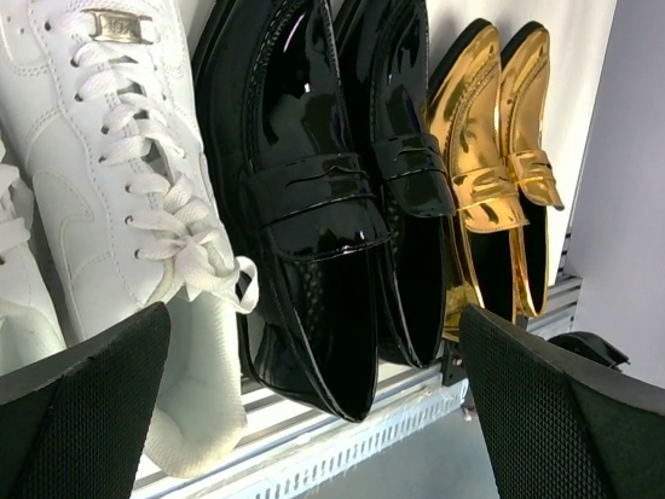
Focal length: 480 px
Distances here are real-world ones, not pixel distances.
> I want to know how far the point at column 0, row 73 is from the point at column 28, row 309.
The direct distance between the point at column 0, row 73 and the point at column 28, row 309 works out to 9.7 centimeters.
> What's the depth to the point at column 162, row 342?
The camera sees the point at column 162, row 342 at a depth of 14.0 centimeters.
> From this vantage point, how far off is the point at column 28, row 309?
The point at column 28, row 309 lies at roughly 15.8 centimeters from the camera.
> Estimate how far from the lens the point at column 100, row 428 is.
The point at column 100, row 428 appears at a camera distance of 10.0 centimeters.
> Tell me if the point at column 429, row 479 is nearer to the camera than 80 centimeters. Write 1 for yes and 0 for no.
1
